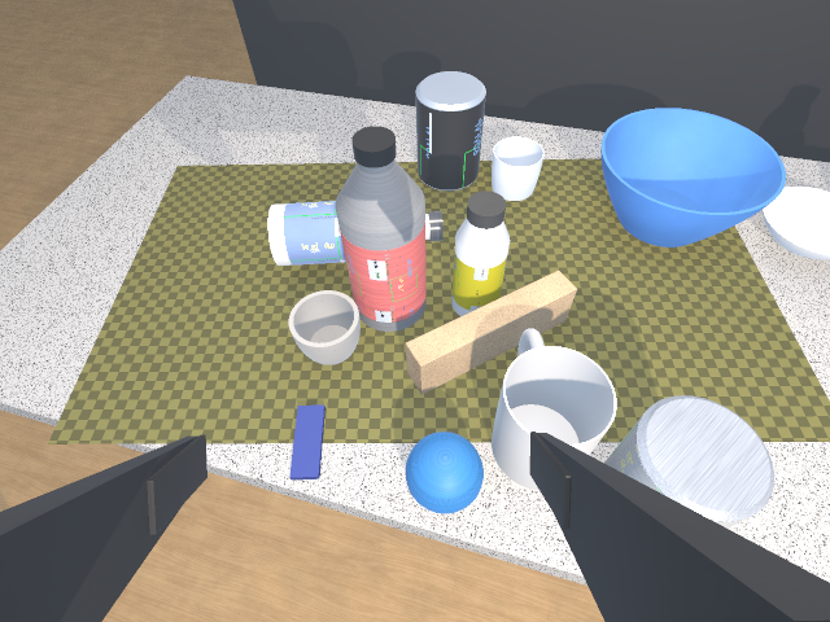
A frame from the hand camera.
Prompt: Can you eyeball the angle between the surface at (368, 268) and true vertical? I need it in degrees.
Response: 0°

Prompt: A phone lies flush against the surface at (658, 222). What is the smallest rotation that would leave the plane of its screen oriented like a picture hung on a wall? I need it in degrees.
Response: 24°

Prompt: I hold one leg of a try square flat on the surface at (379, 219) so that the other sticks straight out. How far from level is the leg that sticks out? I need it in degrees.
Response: 31°

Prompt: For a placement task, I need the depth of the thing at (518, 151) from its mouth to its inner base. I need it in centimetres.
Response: 5 centimetres

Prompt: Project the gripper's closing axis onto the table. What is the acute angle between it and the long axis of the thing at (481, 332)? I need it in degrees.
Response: 28°

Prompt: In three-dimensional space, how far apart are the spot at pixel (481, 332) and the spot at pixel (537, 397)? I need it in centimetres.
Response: 7 centimetres

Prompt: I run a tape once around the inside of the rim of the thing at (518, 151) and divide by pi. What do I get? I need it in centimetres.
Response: 5 centimetres

